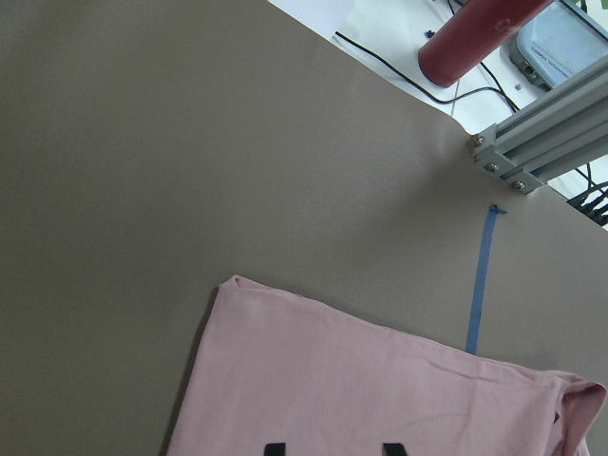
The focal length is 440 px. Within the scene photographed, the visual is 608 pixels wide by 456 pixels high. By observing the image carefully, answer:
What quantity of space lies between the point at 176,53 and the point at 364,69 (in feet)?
0.52

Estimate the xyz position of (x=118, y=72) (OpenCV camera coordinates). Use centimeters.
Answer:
(-11.8, -10.0, 27.9)

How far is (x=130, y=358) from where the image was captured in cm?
23.1

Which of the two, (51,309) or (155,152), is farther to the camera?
(155,152)

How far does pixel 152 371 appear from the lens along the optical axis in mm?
233

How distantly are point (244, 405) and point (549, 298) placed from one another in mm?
289

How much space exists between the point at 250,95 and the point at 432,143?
166 mm

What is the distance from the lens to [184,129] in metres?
0.29

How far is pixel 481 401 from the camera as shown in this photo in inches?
12.56

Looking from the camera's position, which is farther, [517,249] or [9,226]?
[517,249]

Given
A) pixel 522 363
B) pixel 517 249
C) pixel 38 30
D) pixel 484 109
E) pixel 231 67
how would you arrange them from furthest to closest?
1. pixel 484 109
2. pixel 517 249
3. pixel 522 363
4. pixel 231 67
5. pixel 38 30

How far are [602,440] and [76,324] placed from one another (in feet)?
1.34

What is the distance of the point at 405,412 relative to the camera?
289 mm

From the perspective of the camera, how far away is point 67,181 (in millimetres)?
245

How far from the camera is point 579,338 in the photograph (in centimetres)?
38.9

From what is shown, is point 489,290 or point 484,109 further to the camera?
point 484,109

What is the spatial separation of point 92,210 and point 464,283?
0.27 m

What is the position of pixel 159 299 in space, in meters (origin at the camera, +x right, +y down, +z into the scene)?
(-0.081, 0.038, 0.246)

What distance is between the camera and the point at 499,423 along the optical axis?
320 mm

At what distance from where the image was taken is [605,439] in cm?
36.3

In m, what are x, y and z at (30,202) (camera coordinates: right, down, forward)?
(-0.145, -0.015, 0.234)

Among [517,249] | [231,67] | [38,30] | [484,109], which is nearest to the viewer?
[38,30]

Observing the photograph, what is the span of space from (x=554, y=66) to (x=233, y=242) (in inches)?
25.40
